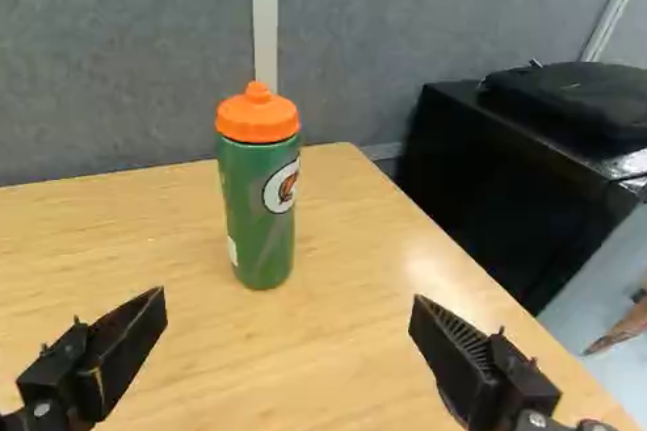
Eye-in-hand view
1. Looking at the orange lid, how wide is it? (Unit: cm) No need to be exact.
6
